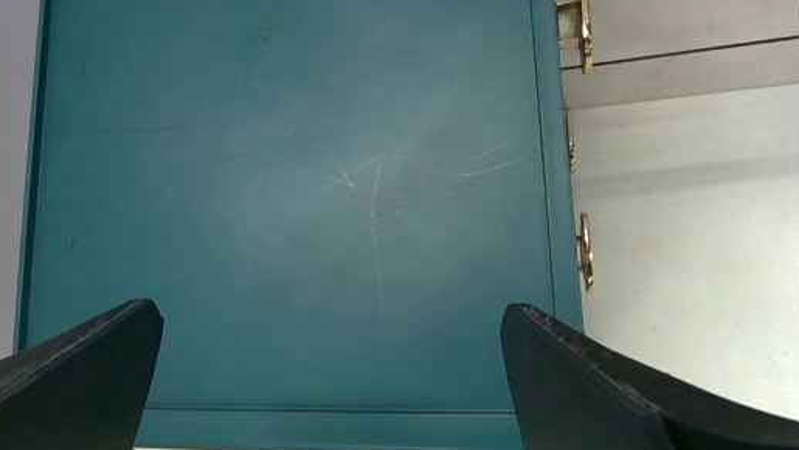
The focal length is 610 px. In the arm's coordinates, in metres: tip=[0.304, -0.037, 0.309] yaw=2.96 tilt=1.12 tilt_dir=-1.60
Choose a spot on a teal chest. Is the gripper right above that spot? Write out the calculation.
Teal chest: at (301, 134)
Spot straight below the gripper: (392, 332)
Gap right in the picture ≈ -0.036 m
Gap up in the picture ≈ 0.078 m
Picture right, in the arm's axes = (cos(yaw), sin(yaw)) = (cos(2.96), sin(2.96)) = (-0.984, 0.181)
Picture up, in the arm's axes = (-sin(yaw), cos(yaw)) = (-0.181, -0.984)
Move = gap right * picture right + gap up * picture up = -0.036 * (-0.984, 0.181) + 0.078 * (-0.181, -0.984) = (0.021, -0.083) m
Target = tip + move = (0.304, -0.037) + (0.021, -0.083) = (0.325, -0.120) m
Length of the move = sqrt(0.021^2 + (-0.083)^2) = 0.086 m
Lined up (within 0.02 m)? 0.086 >= 0.02, so no
